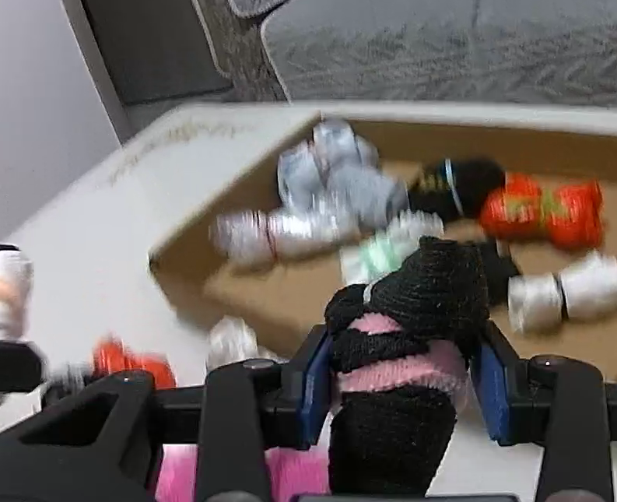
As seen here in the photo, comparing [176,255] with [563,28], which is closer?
[176,255]

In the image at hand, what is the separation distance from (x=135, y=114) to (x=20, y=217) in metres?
1.199

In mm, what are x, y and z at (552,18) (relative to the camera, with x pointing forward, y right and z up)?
(983, 461, 449)

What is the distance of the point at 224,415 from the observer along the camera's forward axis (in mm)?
85

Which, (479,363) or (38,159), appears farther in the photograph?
(38,159)

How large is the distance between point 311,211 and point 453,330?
0.302 metres

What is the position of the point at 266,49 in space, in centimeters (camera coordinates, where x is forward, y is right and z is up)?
(143.1, -11.9, 51.3)

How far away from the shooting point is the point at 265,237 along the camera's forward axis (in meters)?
0.413

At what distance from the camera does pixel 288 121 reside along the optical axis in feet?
2.145

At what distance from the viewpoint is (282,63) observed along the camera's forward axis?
4.661 feet

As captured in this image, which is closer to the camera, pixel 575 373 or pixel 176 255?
pixel 575 373

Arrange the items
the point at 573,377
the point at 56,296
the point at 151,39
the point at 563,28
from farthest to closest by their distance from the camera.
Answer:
the point at 151,39 → the point at 563,28 → the point at 56,296 → the point at 573,377

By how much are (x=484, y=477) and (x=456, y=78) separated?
1.063m

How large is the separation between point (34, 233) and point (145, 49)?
6.842 feet

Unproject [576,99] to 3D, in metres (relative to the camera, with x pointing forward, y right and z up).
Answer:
(1.047, 0.532, 0.303)

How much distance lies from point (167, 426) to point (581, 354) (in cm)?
25.2

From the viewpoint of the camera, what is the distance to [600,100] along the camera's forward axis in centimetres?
101.8

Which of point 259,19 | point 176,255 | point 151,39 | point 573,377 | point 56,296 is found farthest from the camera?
point 151,39

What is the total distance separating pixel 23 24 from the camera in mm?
1444

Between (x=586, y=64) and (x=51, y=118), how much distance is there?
4.730 ft

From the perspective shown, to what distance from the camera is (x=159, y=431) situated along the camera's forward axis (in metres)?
0.094

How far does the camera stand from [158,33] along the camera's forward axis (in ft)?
7.797

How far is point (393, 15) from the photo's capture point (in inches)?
47.66
